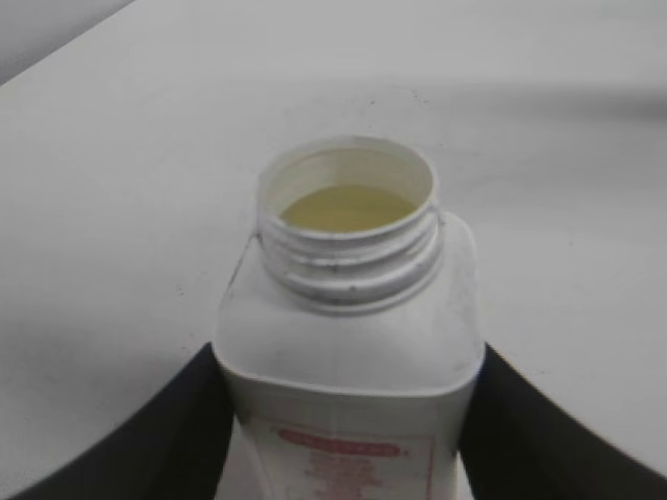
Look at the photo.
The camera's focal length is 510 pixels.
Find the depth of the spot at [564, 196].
26.9 centimetres
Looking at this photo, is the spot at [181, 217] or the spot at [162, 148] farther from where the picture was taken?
the spot at [162, 148]
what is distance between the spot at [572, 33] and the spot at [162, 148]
32.6 centimetres
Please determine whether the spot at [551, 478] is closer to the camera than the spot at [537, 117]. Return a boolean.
true
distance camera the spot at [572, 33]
40.9 centimetres
